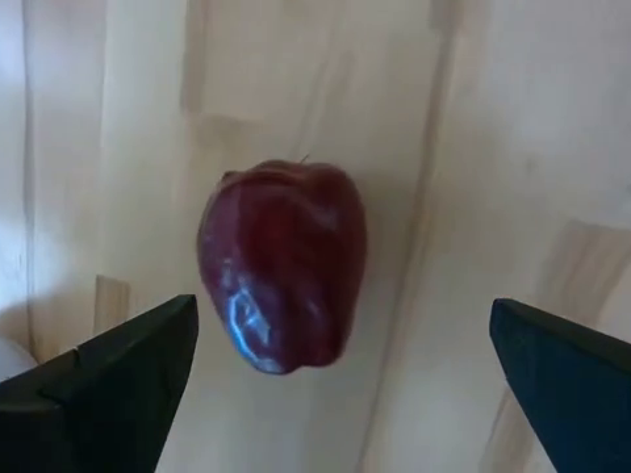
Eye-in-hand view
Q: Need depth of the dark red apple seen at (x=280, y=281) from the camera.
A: approx. 14.5 centimetres
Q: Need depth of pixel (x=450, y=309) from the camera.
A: approx. 19.1 centimetres
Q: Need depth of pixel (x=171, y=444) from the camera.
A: approx. 24.5 centimetres
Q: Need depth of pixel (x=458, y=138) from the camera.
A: approx. 17.7 centimetres
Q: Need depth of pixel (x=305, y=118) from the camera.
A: approx. 19.1 centimetres
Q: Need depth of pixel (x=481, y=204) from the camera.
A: approx. 17.9 centimetres
